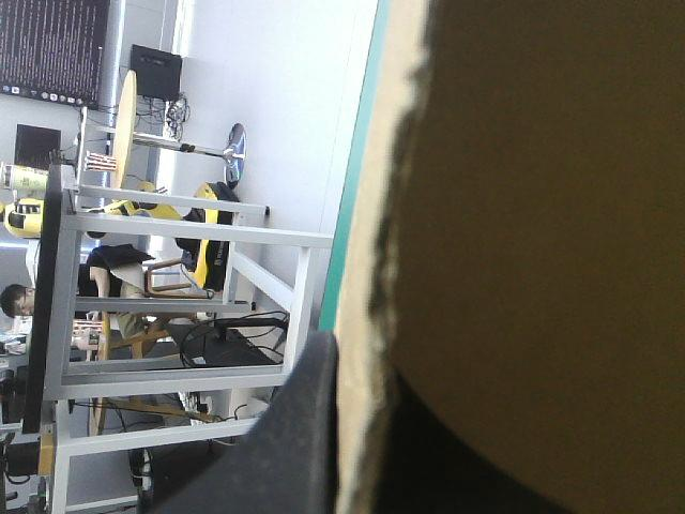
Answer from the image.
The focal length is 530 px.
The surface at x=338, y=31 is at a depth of 240 centimetres.
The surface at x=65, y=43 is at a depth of 461 centimetres.
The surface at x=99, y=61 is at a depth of 474 centimetres.
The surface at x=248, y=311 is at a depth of 302 centimetres.
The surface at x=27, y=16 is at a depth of 445 centimetres.
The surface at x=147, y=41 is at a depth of 482 centimetres.
